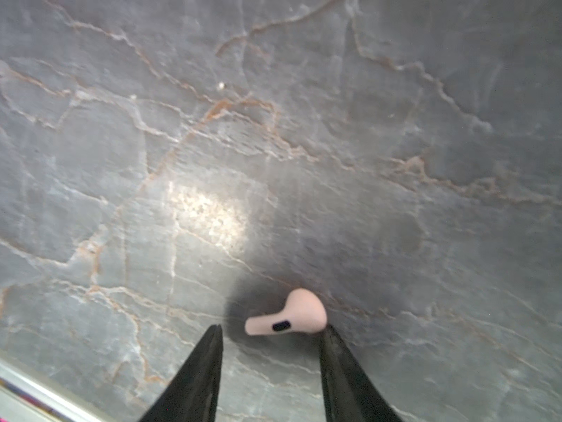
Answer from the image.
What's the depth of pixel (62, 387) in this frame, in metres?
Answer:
0.122 metres
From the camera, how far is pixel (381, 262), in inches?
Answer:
3.5 inches
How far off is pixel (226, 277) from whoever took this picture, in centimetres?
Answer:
9.7 centimetres
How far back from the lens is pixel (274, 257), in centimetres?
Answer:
9.2 centimetres
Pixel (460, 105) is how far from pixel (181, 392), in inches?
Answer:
4.4 inches
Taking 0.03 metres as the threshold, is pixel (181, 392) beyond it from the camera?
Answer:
yes
